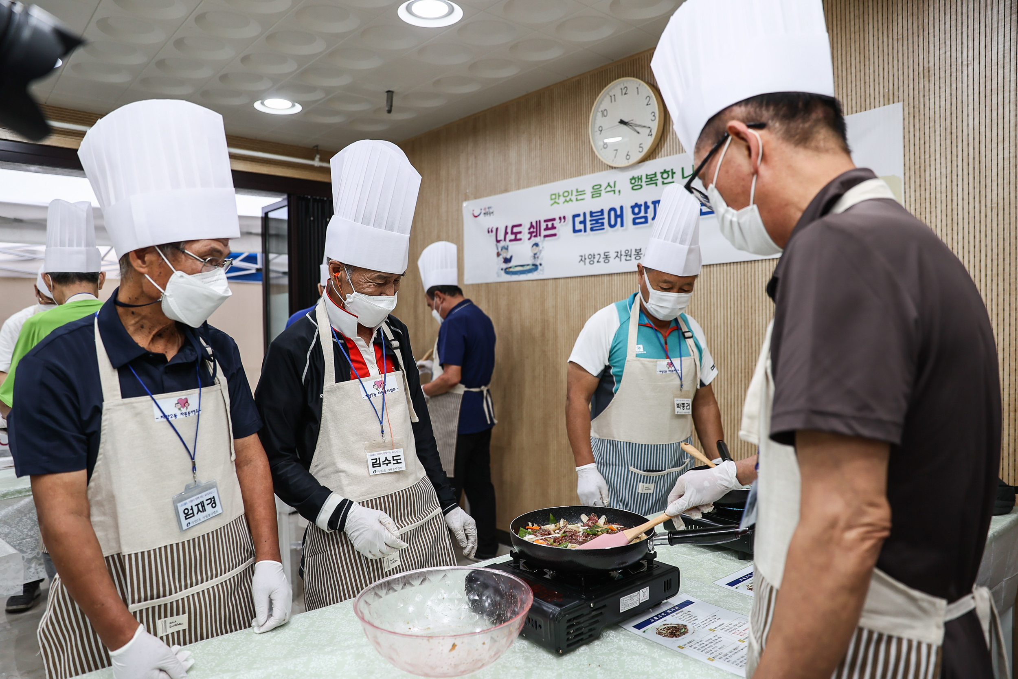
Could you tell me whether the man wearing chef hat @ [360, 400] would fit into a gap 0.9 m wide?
yes
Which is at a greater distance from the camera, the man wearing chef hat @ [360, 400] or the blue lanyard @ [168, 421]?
the man wearing chef hat
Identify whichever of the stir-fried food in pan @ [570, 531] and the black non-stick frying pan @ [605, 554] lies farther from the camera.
the stir-fried food in pan
